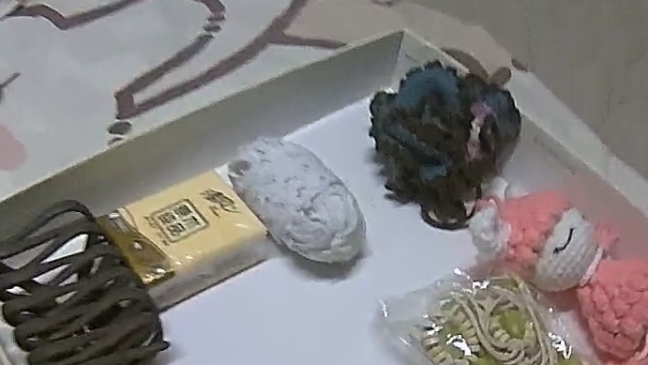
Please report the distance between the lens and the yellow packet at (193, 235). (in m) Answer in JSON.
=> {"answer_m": 0.346}
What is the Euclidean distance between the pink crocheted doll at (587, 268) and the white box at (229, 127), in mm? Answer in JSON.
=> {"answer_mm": 216}
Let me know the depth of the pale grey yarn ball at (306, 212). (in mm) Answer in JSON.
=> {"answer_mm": 351}
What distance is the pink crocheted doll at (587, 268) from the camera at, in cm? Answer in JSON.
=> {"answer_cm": 35.6}
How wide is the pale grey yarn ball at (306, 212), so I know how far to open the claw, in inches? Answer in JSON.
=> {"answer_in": 1.8}
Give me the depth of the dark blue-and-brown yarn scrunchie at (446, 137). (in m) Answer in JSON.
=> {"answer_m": 0.388}
